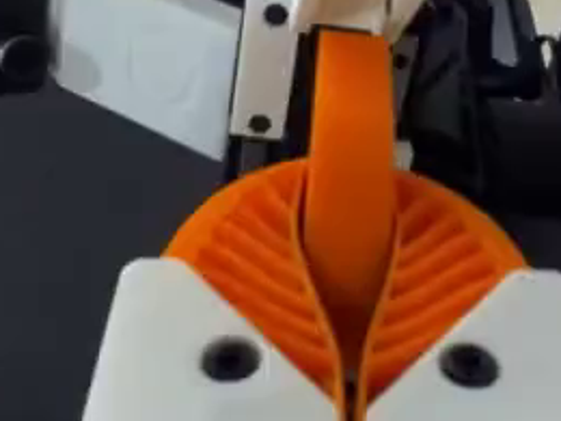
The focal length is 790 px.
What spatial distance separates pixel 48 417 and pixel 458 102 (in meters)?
2.06

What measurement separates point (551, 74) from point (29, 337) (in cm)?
211.9

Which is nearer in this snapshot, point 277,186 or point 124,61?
point 277,186

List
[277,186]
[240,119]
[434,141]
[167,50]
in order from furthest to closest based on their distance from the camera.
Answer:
[434,141]
[167,50]
[240,119]
[277,186]

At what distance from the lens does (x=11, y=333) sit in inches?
93.33

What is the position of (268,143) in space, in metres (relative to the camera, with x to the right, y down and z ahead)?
(-0.004, -0.024, 0.284)

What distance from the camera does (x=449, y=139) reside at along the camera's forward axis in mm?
371

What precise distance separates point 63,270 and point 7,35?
7.378 ft

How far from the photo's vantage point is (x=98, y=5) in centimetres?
31.1

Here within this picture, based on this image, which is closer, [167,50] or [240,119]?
[240,119]

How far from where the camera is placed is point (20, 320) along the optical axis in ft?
7.85

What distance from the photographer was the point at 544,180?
1.301ft

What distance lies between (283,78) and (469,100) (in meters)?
0.16

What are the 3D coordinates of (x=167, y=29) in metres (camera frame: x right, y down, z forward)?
(-0.043, -0.069, 0.297)

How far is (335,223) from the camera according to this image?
0.467ft

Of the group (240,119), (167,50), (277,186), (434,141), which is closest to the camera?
(277,186)

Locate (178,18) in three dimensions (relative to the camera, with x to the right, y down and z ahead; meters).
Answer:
(-0.038, -0.072, 0.293)

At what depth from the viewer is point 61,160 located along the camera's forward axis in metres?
2.75

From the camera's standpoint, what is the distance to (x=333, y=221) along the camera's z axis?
142mm

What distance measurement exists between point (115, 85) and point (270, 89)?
8.2cm

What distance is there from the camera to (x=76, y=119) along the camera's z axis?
2850 millimetres

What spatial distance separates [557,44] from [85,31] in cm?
30.4

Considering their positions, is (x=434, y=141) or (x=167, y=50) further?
(x=434, y=141)
